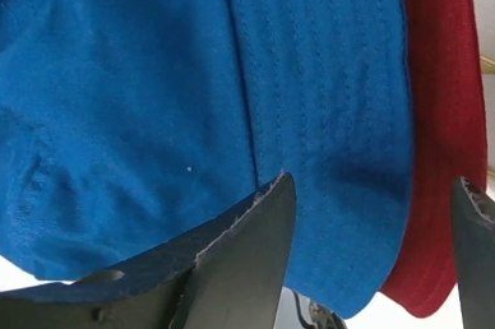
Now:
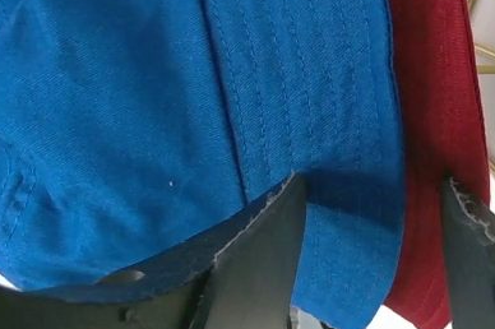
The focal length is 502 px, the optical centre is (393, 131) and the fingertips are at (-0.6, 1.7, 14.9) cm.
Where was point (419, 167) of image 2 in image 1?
[425, 157]
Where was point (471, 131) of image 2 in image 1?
[475, 125]
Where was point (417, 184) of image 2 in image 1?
[423, 173]
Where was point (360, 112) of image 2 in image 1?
[373, 106]
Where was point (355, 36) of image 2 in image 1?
[371, 35]
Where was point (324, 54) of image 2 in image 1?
[342, 51]
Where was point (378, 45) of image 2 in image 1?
[393, 44]
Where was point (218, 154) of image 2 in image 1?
[235, 142]
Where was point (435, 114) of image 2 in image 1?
[443, 108]
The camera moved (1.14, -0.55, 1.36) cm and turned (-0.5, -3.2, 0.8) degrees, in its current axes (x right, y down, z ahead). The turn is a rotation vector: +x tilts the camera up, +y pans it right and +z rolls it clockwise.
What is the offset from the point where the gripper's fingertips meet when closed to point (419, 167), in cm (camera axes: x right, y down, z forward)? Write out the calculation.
In image 1: (425, 157)
Lens distortion: small
Without the rotation = (425, 157) rotated by (0.5, 3.2, -0.8) degrees = (454, 152)
Shift in x = 454 - 419 = 35 px
Pixels from centre = 454 - 393 = 61 px
Depth = (focal length * move right - pixels from centre * move ahead) / shift = (502 * 1.14 - 61 * 1.36) / 35 = (572.28 - 82.96) / 35 = 489.32 / 35 = 14.0 cm
Right of the camera = (x - centre x) * depth / focal length = (419 - 393) * 14.0 / 502 = 0.7 cm
Down from the camera = (y - centre y) * depth / focal length = (167 - 131) * 14.0 / 502 = 1.0 cm
Offset = (right, down, depth) - fingertips = (0.7, 1.0, 14.0) - (-0.6, 1.7, 14.9) = (1.3, -0.7, -0.9) cm
Between the fingers? maybe
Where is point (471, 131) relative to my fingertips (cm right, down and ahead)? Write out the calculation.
In image 1: (475, 125)
Lens distortion: small
Without the rotation = (475, 125) rotated by (0.5, 3.2, -0.8) degrees = (504, 119)
Shift in x = 504 - 471 = 33 px
Pixels from centre = 504 - 393 = 111 px
Depth = (focal length * move right - pixels from centre * move ahead) / shift = (502 * 1.14 - 111 * 1.36) / 33 = (572.28 - 150.96) / 33 = 421.32 / 33 = 12.8 cm
Right of the camera = (x - centre x) * depth / focal length = (471 - 393) * 12.8 / 502 = 2.0 cm
Down from the camera = (y - centre y) * depth / focal length = (131 - 131) * 12.8 / 502 = 0.0 cm
Offset = (right, down, depth) - fingertips = (2.0, 0.0, 12.8) - (-0.6, 1.7, 14.9) = (2.6, -1.7, -2.1) cm
Between the fingers? no
